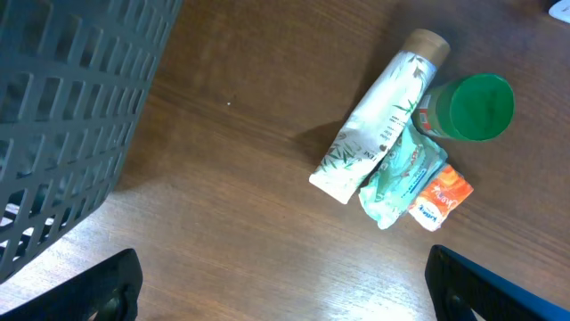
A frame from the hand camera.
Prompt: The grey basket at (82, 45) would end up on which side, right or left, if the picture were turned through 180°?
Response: right

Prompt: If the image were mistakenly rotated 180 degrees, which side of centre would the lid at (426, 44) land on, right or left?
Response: left

